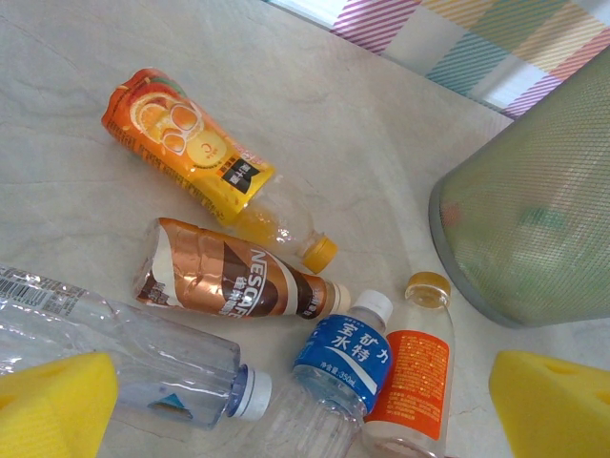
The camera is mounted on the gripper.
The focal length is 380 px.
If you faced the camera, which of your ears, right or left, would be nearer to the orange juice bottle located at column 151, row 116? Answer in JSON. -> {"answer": "right"}
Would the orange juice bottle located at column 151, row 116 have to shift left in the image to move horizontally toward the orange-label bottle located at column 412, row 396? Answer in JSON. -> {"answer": "no"}
